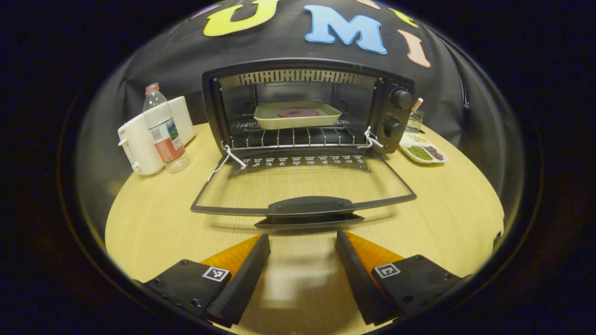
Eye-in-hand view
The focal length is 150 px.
viewer distance to the surface at column 218, row 137 (metres): 0.24
distance from camera to the small jar at column 414, row 121 (metres): 0.38
the surface at column 233, row 69 depth (metres): 0.15
the surface at column 219, row 197 distance from the small jar at column 414, row 121 (metres): 0.61
the surface at column 207, row 139/the surface at column 212, row 229 closer to camera: surface at column 212, row 229
